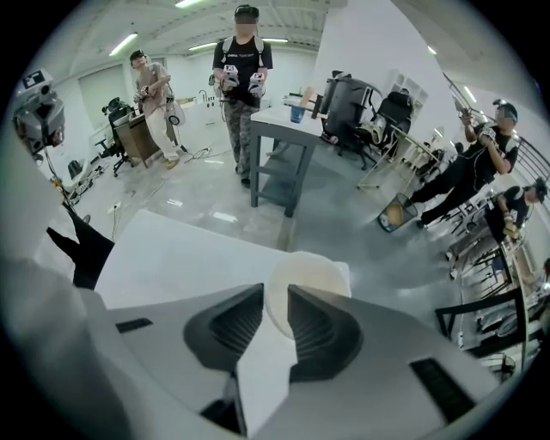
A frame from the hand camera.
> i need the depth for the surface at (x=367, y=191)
~118.5 cm
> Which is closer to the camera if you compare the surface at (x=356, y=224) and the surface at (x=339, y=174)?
the surface at (x=356, y=224)
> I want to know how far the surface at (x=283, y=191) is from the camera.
~114.3 cm
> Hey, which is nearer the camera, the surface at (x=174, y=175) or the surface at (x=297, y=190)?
the surface at (x=297, y=190)
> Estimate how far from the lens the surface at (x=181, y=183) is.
~130.7 cm
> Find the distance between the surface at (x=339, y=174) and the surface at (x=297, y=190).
~66.1 cm
